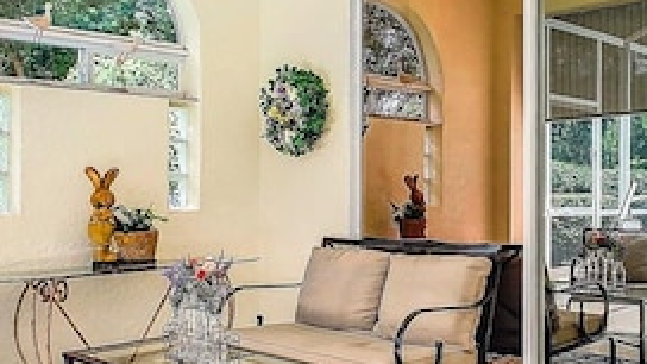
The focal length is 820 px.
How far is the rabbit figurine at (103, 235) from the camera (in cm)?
460.2
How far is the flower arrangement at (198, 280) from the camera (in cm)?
347.3
